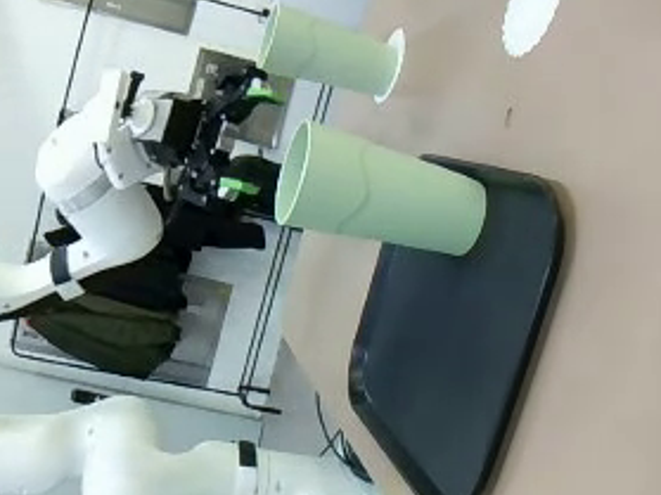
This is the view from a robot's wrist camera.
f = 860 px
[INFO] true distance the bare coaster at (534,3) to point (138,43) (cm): 384.5
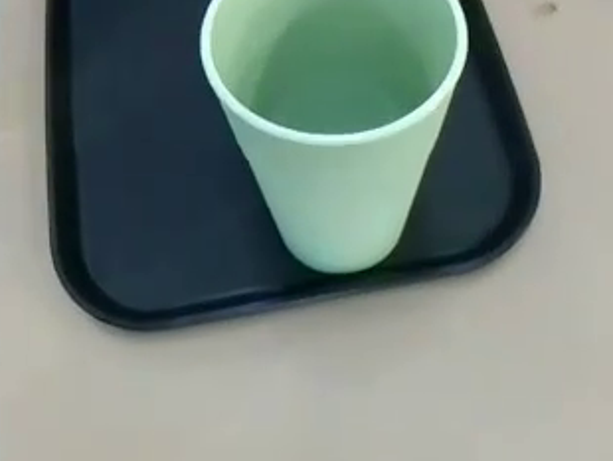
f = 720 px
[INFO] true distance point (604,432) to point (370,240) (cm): 15.5
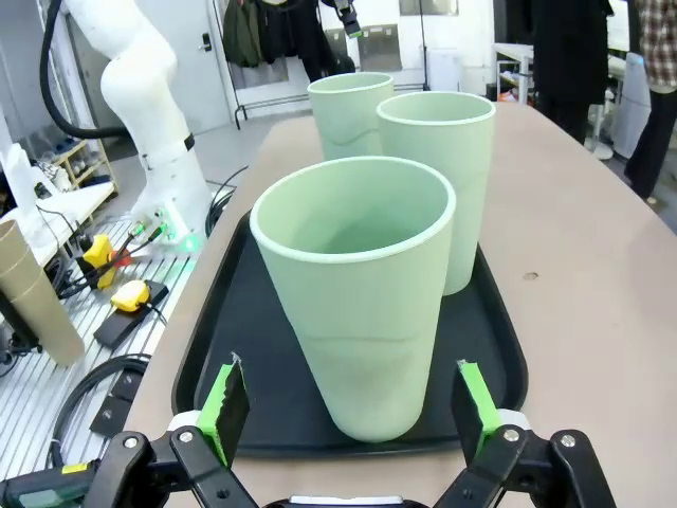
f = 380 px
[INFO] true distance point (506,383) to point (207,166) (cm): 322.0
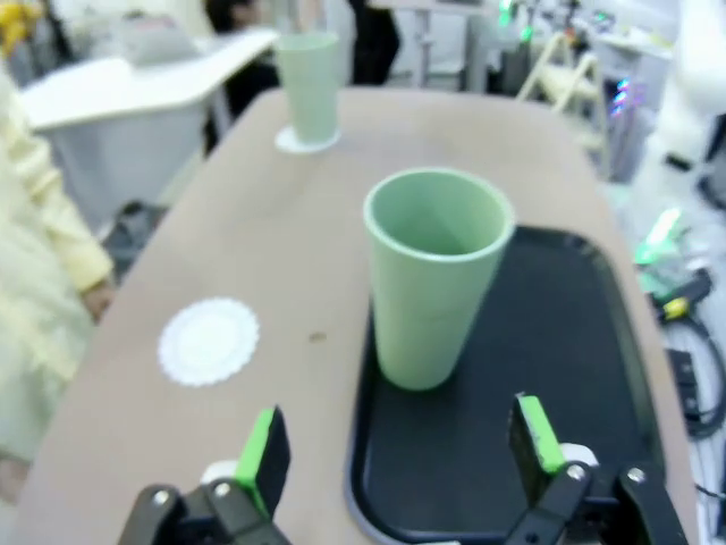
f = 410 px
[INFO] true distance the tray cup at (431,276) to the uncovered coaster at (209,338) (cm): 24.3
